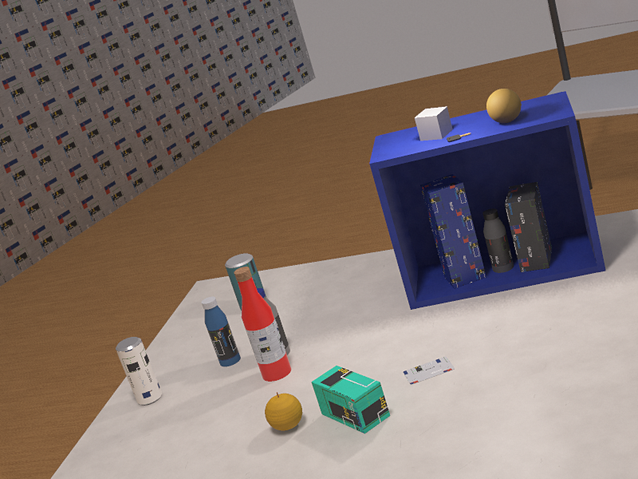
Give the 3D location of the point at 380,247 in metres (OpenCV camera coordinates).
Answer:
(0.247, 0.031, 4.110)

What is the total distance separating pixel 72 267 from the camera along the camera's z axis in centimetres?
497.3

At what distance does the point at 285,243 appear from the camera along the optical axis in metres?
4.444

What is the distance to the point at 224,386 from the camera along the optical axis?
2022 mm

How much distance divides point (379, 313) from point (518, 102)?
0.523 metres

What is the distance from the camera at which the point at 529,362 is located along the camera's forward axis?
178.3 centimetres

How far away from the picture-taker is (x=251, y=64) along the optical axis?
6.721 metres

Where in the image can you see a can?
(139, 370)

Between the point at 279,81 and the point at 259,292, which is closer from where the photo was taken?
the point at 259,292

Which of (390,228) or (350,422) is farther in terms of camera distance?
(390,228)

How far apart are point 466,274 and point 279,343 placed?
1.377ft

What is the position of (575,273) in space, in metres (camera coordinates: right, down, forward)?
(0.512, 0.068, 2.022)

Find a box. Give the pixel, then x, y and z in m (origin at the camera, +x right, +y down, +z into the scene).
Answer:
[351, 398], at (0.054, 0.267, 1.703)

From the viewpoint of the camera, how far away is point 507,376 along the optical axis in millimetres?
1761

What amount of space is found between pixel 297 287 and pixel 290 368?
0.394 m

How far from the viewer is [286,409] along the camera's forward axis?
177.3 centimetres

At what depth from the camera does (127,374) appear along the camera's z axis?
202.1cm

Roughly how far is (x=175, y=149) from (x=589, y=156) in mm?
2672

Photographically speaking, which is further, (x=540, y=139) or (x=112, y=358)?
(x=112, y=358)
